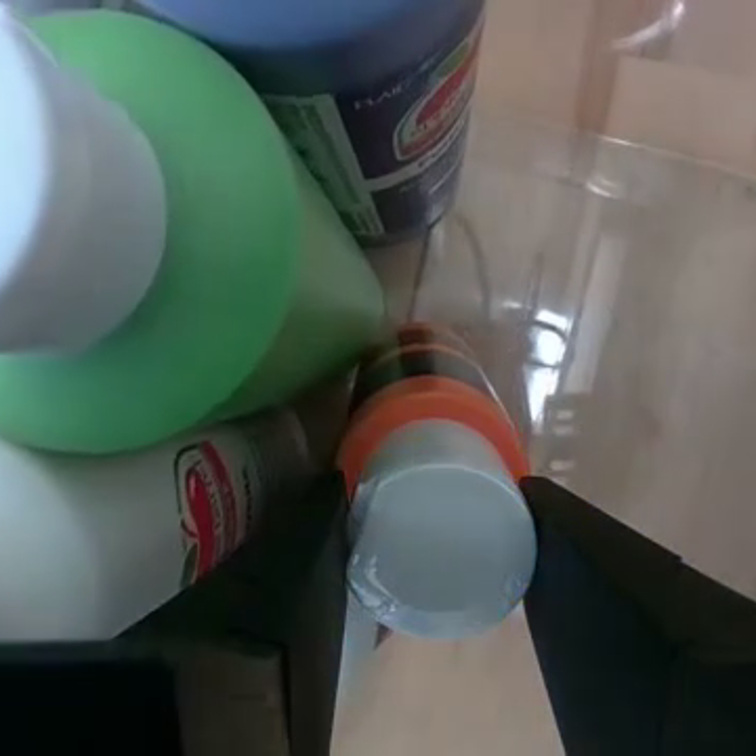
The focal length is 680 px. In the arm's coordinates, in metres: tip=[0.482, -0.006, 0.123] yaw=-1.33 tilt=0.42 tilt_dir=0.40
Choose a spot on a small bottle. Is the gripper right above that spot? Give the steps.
Small bottle: at (431, 450)
Going straight down, the gripper lands at: (432, 502)
Gap right in the image ≈ 0.000 m
Gap up in the image ≈ 0.008 m
Image right, in the arm's axes = (cos(yaw), sin(yaw)) = (cos(-1.33), sin(-1.33)) = (0.238, -0.971)
Image up, in the arm's axes = (-sin(yaw), cos(yaw)) = (0.971, 0.238)
Move = gap right × image right + gap up × image up = 0.000 × (0.238, -0.971) + 0.008 × (0.971, 0.238) = (0.008, 0.002) m
New position = tip + move = (0.482, -0.006) + (0.008, 0.002) = (0.490, -0.004) m
Distance to move = √(0.008² + 0.002²) = 0.008 m
Lined up (within 0.02 m)? 0.008 < 0.02, so yes
